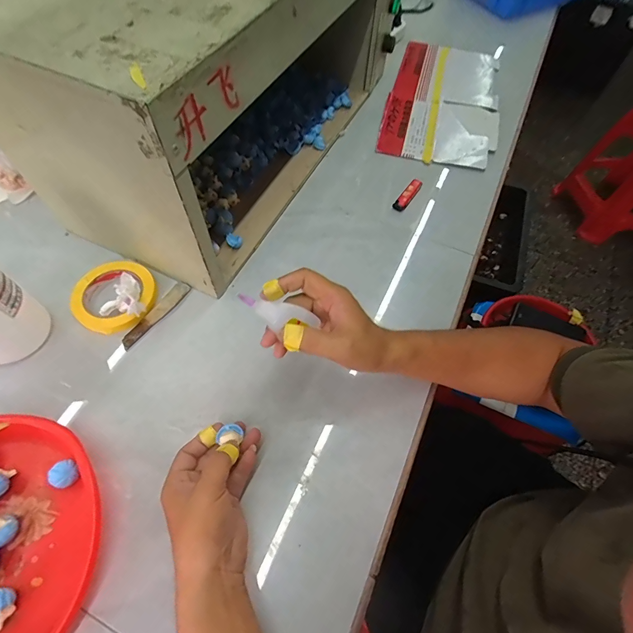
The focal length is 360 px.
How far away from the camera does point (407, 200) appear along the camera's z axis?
23.94 inches

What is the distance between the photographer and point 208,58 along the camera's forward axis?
317 mm

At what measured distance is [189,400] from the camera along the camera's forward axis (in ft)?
1.481

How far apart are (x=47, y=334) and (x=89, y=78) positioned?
33.2cm

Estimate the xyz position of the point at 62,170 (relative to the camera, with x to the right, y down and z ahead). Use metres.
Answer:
(-0.296, -0.170, 0.424)

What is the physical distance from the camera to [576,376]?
369 mm

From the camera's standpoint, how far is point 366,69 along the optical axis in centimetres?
71.0

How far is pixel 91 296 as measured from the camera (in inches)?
20.14

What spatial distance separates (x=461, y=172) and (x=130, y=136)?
56.0cm

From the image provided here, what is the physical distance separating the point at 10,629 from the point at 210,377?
284 mm

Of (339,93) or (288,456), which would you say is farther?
(339,93)

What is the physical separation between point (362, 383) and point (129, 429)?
0.283 meters

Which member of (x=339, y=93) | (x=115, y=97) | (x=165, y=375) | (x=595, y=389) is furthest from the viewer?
(x=339, y=93)

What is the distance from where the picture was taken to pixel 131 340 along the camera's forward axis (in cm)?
48.5

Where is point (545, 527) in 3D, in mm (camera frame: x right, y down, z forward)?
(263, 243, 418)

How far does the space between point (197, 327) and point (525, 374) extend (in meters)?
0.419

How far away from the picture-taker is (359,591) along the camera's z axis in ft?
1.204

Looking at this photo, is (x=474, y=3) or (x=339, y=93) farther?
(x=474, y=3)

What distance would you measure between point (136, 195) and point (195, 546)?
0.351 metres

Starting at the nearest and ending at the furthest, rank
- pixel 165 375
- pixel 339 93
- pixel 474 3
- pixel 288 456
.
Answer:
pixel 288 456
pixel 165 375
pixel 339 93
pixel 474 3

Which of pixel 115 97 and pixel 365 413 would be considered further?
pixel 365 413

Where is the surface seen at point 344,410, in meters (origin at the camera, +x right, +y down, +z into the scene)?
(0.034, 0.114, 0.440)

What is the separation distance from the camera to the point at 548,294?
1394mm
